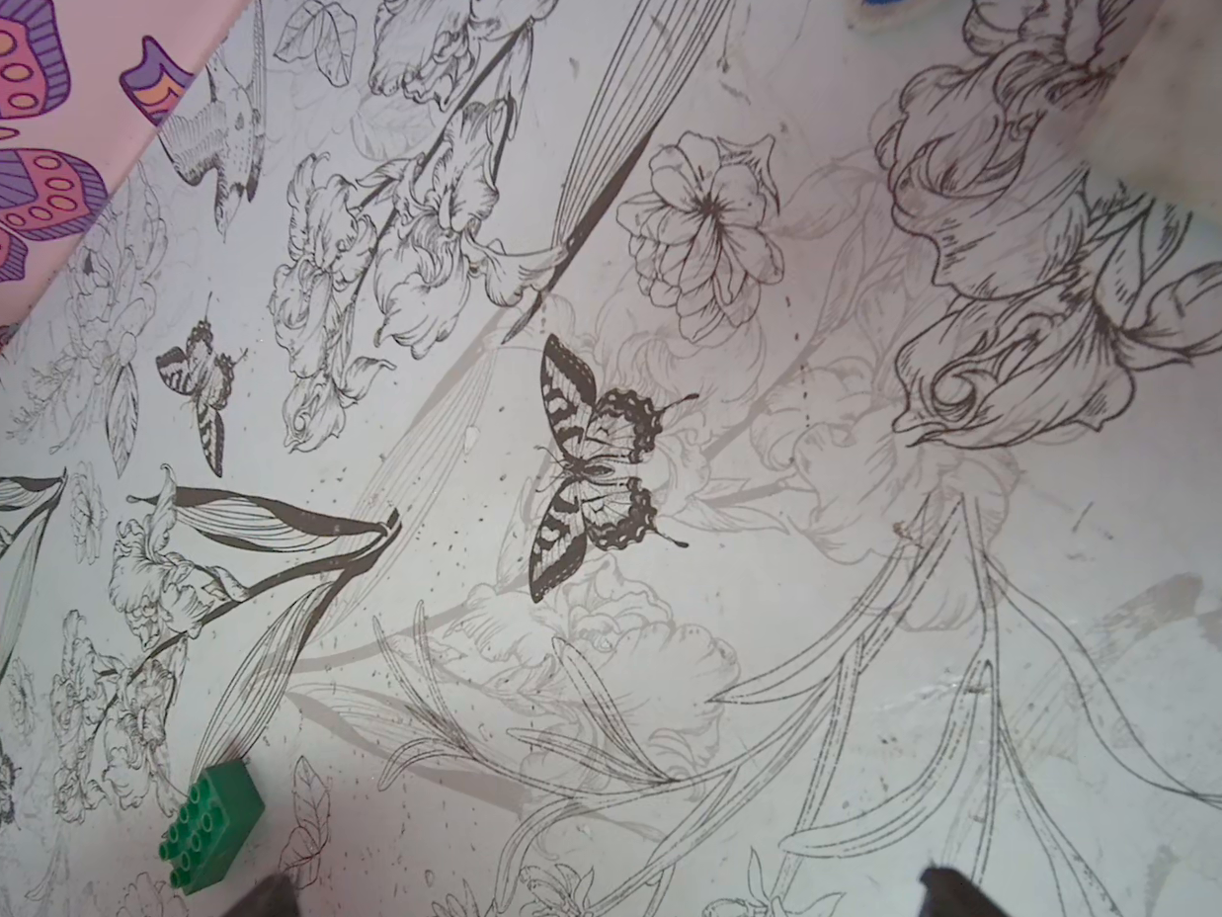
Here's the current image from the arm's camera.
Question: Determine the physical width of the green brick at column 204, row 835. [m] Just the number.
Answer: 0.036

